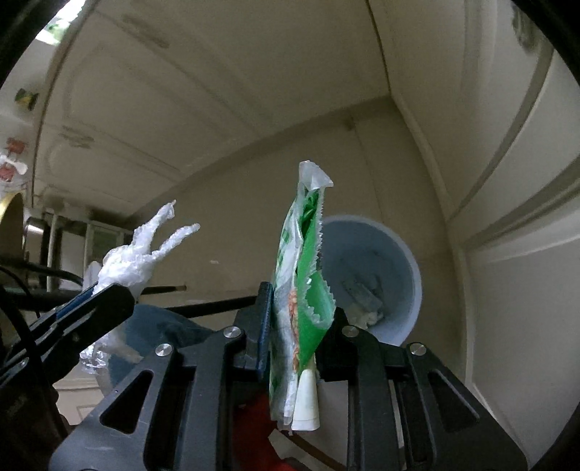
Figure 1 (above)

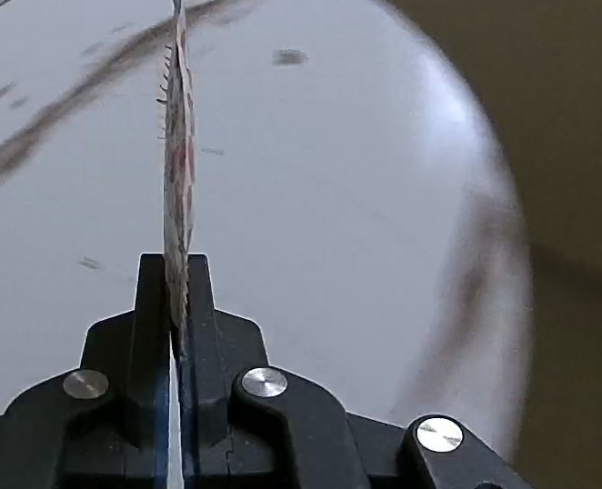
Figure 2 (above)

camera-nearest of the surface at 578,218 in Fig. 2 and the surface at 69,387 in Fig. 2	the surface at 69,387 in Fig. 2
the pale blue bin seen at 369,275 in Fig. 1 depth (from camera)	48 cm
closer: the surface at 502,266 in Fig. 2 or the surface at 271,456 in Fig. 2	the surface at 271,456 in Fig. 2
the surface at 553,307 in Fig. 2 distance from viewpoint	84 cm
